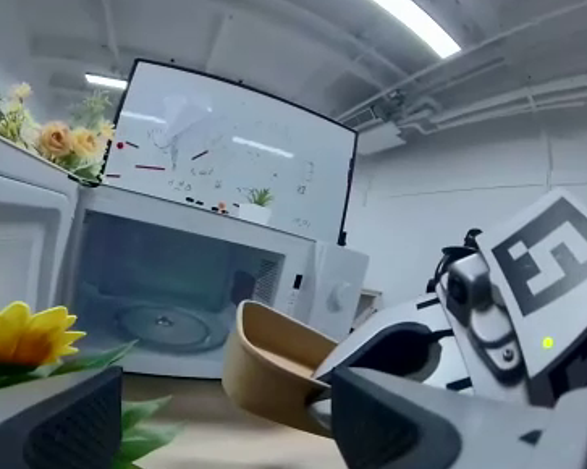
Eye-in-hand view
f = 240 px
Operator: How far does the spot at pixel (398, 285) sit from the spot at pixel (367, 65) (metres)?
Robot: Approximately 2.827 m.
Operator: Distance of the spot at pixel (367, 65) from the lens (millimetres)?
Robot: Estimated at 2808 mm.
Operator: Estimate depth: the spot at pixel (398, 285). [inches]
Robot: The camera is 131.2 in from the spot at pixel (398, 285).
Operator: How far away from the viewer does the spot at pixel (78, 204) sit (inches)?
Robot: About 8.1 in from the camera.
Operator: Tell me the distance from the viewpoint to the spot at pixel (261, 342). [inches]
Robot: 9.6 in, roughly.
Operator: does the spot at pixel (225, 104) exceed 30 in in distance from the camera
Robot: Yes.
